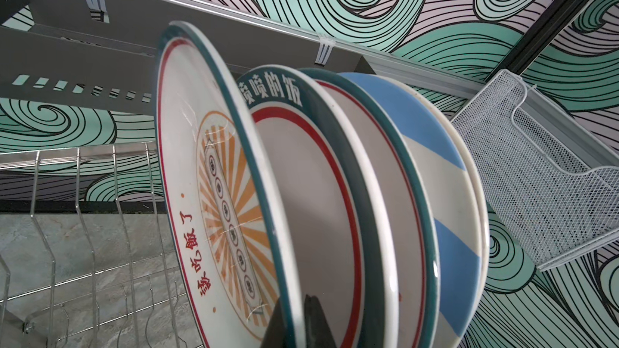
### Which side of the fingers is the plate at (230, 229) on, and how far over? (Unit: meters) A rough figure will do.
0.04 to the left

### how far do I still have to push forward to be even with the plate at (230, 229)
(Unit: meters) A rough figure will do. Just the number.
0.06

